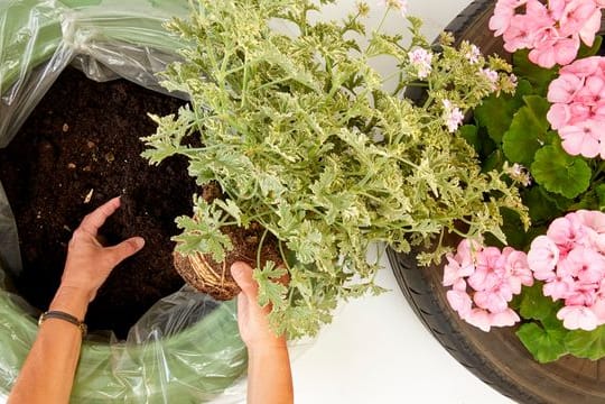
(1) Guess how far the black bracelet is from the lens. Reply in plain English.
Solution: It's about 1.56 meters away.
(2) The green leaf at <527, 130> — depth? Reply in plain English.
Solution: Looks like 1.45 meters.
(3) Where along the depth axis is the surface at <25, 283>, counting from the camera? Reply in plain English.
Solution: I'd say 1.70 meters.
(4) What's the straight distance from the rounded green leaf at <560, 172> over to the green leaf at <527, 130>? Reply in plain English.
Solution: Estimated: 0.07 meters.
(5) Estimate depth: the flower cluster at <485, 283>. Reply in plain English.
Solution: Maybe 1.40 meters.
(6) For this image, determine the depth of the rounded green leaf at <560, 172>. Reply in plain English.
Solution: 1.43 meters from the camera.
